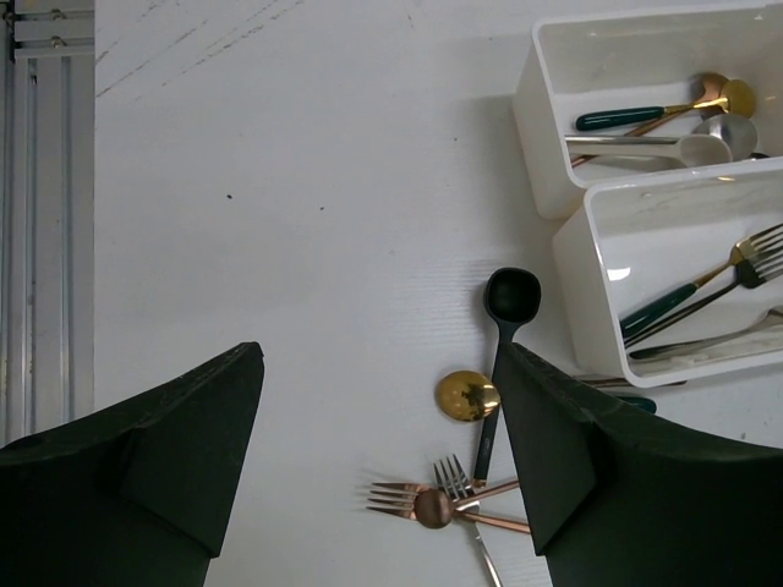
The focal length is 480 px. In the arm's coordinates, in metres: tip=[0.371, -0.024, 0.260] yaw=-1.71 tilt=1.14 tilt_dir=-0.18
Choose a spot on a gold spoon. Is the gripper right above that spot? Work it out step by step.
Gold spoon: at (467, 395)
Where the gripper would land: (365, 395)
Error right in the image ≈ 0.082 m
Error up in the image ≈ -0.001 m
Image right, in the arm's axes = (cos(yaw), sin(yaw)) = (cos(-1.71), sin(-1.71)) = (-0.139, -0.990)
Image up, in the arm's axes = (-sin(yaw), cos(yaw)) = (0.990, -0.139)
Move = error right · image right + error up · image up = 0.082 · (-0.139, -0.990) + (-0.001) · (0.990, -0.139) = (-0.012, -0.081) m
Target = tip + move = (0.371, -0.024) + (-0.012, -0.081) = (0.359, -0.105) m
Distance to move = √((-0.012)² + (-0.081)²) = 0.082 m
Lined up (within 0.02 m)? 0.082 ≥ 0.02, so no
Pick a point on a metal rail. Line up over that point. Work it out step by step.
Metal rail: at (45, 208)
Where the gripper would land: (365, 395)
Error right in the image ≈ -0.282 m
Error up in the image ≈ 0.163 m
Image right, in the arm's axes = (cos(yaw), sin(yaw)) = (cos(-1.71), sin(-1.71)) = (-0.139, -0.990)
Image up, in the arm's axes = (-sin(yaw), cos(yaw)) = (0.990, -0.139)
Move = error right · image right + error up · image up = -0.282 · (-0.139, -0.990) + 0.163 · (0.990, -0.139) = (0.201, 0.257) m
Target = tip + move = (0.371, -0.024) + (0.201, 0.257) = (0.572, 0.233) m
Distance to move = √(0.201² + 0.257²) = 0.326 m
Lined up before moving (within 0.02 m)? 0.326 ≥ 0.02, so no
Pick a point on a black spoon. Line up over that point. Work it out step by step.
Black spoon: at (510, 297)
Where the gripper would land: (365, 395)
Error right in the image ≈ 0.119 m
Error up in the image ≈ 0.078 m
Image right, in the arm's axes = (cos(yaw), sin(yaw)) = (cos(-1.71), sin(-1.71)) = (-0.139, -0.990)
Image up, in the arm's axes = (-sin(yaw), cos(yaw)) = (0.990, -0.139)
Move = error right · image right + error up · image up = 0.119 · (-0.139, -0.990) + 0.078 · (0.990, -0.139) = (0.061, -0.129) m
Target = tip + move = (0.371, -0.024) + (0.061, -0.129) = (0.432, -0.153) m
Distance to move = √(0.061² + (-0.129)²) = 0.143 m
Lined up before moving (within 0.02 m)? 0.143 ≥ 0.02, so no
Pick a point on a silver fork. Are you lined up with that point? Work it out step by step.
Silver fork: at (459, 479)
Where the gripper would land: (365, 395)
Error right in the image ≈ 0.075 m
Error up in the image ≈ -0.065 m
Image right, in the arm's axes = (cos(yaw), sin(yaw)) = (cos(-1.71), sin(-1.71)) = (-0.139, -0.990)
Image up, in the arm's axes = (-sin(yaw), cos(yaw)) = (0.990, -0.139)
Move = error right · image right + error up · image up = 0.075 · (-0.139, -0.990) + (-0.065) · (0.990, -0.139) = (-0.075, -0.065) m
Target = tip + move = (0.371, -0.024) + (-0.075, -0.065) = (0.296, -0.089) m
Distance to move = √((-0.075)² + (-0.065)²) = 0.099 m
Lined up (within 0.02 m)? 0.099 ≥ 0.02, so no
